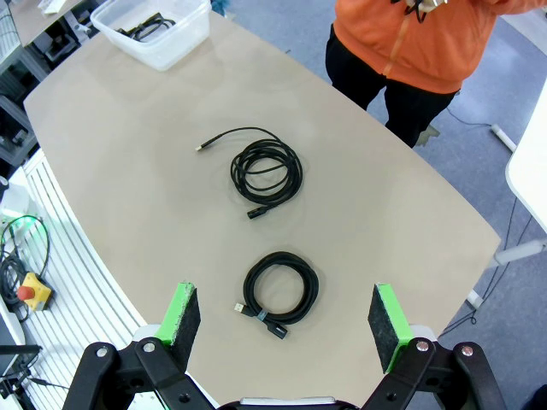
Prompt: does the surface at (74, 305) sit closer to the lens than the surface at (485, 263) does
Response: No

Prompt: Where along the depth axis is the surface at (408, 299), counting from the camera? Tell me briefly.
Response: The camera is 19.6 in from the surface at (408, 299).

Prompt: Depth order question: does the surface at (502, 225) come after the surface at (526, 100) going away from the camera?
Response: No

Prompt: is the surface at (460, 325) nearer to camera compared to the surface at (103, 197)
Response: No

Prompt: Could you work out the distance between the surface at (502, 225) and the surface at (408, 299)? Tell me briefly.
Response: That's roughly 53.8 in.

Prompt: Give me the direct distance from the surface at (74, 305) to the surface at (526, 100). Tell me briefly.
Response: Roughly 109.8 in.

